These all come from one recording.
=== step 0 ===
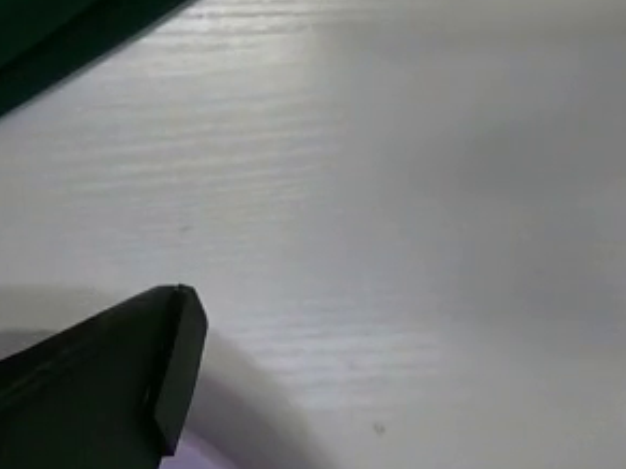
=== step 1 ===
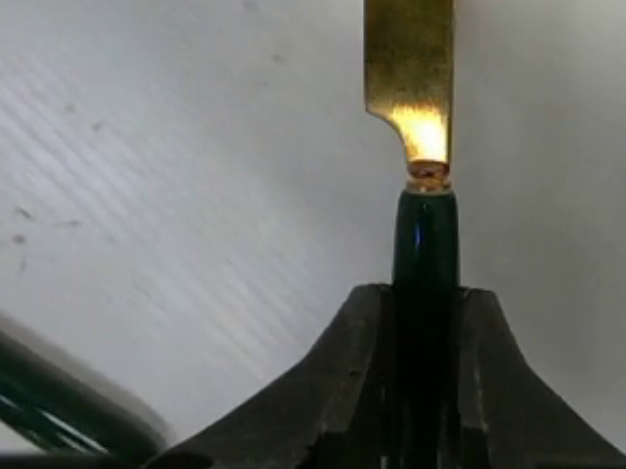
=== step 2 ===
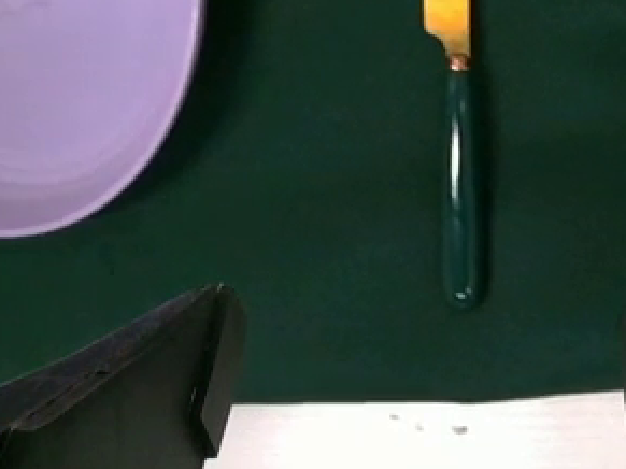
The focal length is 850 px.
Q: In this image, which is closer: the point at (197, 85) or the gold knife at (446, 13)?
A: The gold knife at (446, 13).
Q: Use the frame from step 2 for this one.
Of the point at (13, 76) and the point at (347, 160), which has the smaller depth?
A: The point at (347, 160).
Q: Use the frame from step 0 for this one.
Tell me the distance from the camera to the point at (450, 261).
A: 24.8 cm.
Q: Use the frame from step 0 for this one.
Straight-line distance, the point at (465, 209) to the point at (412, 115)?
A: 3.2 cm.
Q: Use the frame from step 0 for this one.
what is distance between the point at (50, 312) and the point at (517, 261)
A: 14.2 cm.
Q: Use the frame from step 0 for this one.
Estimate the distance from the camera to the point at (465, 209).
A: 24.2 cm.
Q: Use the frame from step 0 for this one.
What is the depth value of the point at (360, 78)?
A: 23.5 cm.
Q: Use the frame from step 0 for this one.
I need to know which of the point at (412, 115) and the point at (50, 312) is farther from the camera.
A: The point at (50, 312).
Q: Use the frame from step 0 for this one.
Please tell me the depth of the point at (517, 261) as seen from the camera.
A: 24.5 cm.
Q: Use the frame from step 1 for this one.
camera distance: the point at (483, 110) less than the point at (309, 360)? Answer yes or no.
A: No.
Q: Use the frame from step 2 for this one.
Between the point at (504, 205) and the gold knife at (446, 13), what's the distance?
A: 6.7 cm.
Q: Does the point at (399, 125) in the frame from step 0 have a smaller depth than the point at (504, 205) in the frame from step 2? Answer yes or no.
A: Yes.
